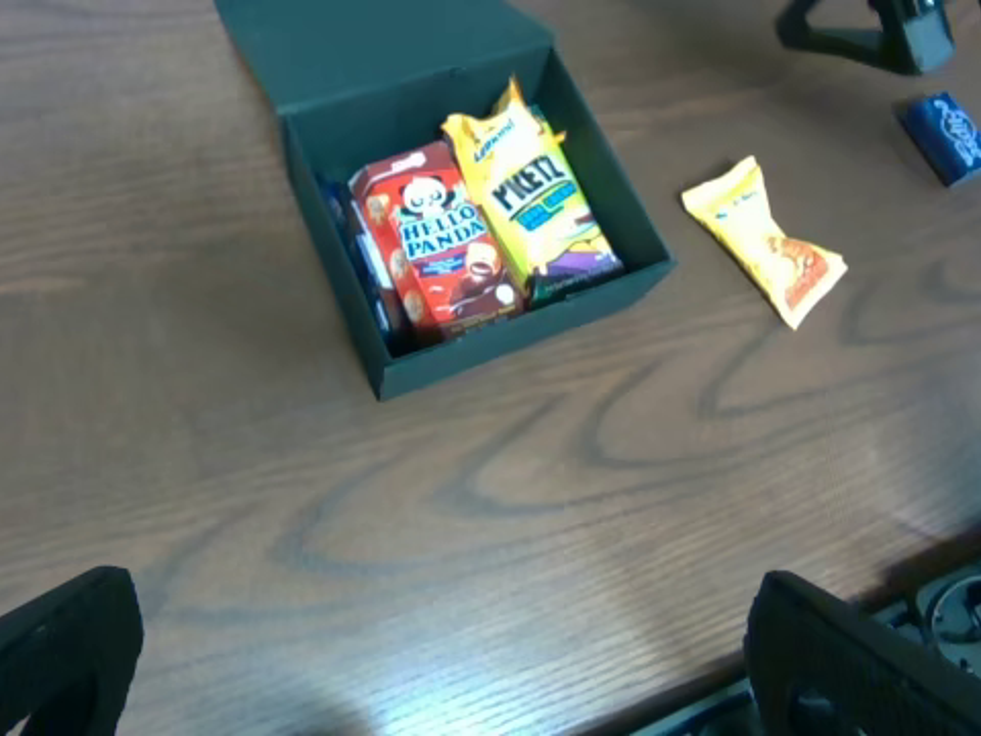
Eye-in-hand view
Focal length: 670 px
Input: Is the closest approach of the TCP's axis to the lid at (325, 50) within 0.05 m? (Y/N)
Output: N
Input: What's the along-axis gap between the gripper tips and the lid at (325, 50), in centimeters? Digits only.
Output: 43.0
